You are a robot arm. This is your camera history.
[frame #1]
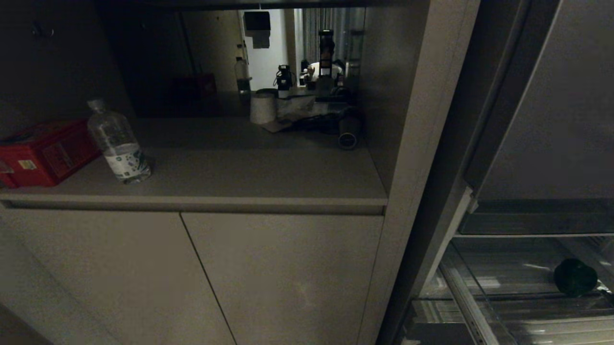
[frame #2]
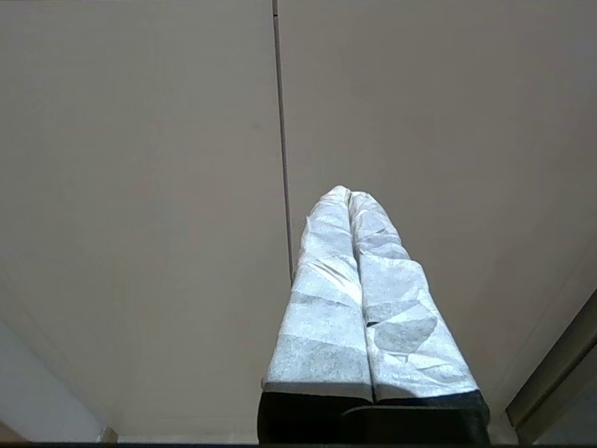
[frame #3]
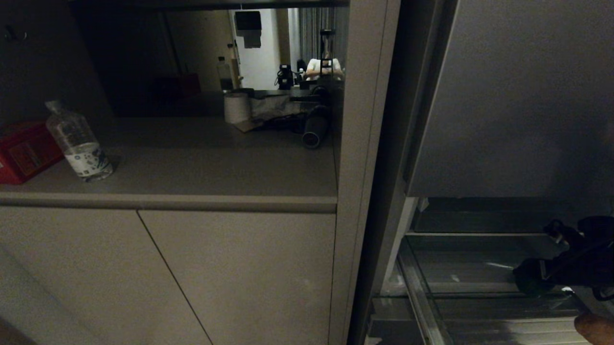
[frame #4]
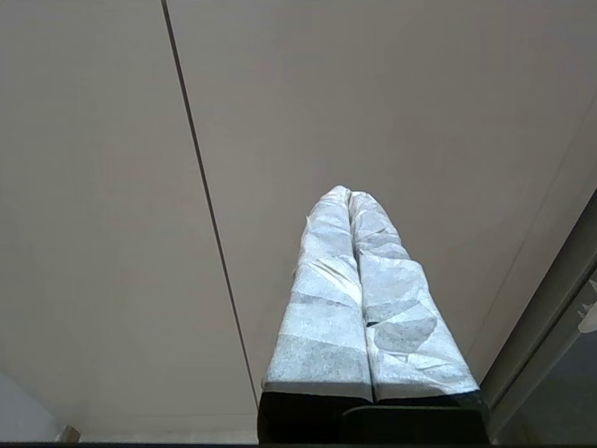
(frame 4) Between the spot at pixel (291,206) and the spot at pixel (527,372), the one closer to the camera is the spot at pixel (291,206).
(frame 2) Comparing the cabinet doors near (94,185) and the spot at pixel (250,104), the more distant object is the cabinet doors near (94,185).
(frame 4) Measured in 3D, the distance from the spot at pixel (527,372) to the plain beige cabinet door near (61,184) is 778 mm.
